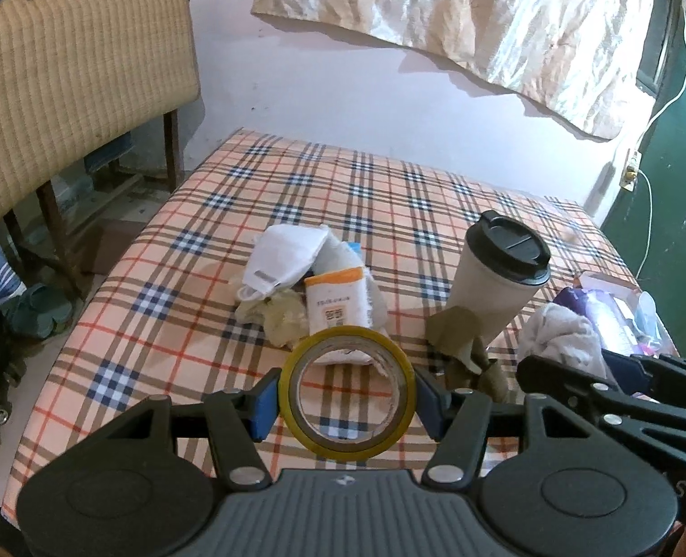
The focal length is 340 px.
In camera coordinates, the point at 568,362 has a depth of 12.8 centimeters.
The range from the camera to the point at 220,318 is 30.8 centimeters.
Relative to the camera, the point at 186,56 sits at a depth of 73.2 centimeters.
